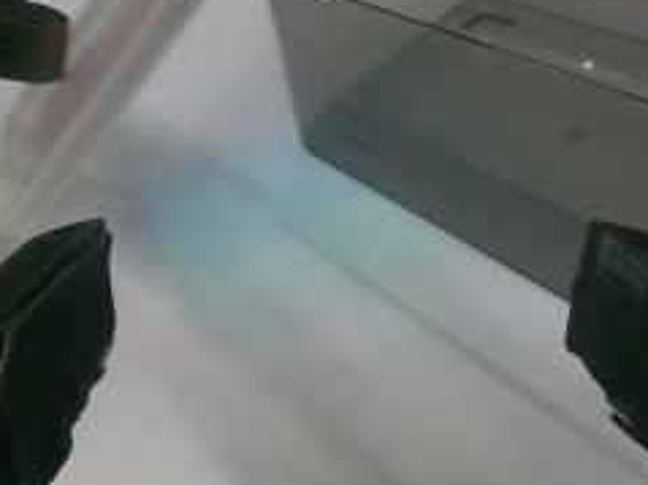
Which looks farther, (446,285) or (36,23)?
(446,285)

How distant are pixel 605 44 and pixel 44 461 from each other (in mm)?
335

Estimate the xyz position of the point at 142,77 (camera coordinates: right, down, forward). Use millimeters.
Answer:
(-48, -43, 149)

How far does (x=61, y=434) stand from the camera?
74mm

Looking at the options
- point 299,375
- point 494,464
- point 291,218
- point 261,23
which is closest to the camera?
point 494,464

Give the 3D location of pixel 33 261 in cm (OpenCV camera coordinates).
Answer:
(-3.8, 0.3, 7.5)

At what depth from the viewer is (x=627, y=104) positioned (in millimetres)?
156

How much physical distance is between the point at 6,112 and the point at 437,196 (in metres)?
0.28

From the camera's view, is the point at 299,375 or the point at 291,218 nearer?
the point at 299,375

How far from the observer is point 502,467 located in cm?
19.6

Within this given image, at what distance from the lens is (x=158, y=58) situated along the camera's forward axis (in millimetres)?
147

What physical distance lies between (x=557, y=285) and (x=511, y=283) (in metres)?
0.02

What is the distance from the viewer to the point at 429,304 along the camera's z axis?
236mm

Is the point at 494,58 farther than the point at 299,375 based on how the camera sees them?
No

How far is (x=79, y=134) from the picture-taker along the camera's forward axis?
0.509 feet

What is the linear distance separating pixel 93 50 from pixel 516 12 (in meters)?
0.25

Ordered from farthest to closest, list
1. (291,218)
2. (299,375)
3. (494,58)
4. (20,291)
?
(291,218) > (299,375) > (494,58) > (20,291)

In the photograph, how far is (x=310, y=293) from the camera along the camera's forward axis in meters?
0.25

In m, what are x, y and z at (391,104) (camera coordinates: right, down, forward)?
(0.025, -0.052, 0.224)

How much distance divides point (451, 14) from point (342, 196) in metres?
0.15

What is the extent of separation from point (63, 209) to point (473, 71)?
216mm

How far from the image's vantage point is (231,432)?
8.39 inches

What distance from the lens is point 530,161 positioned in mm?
194
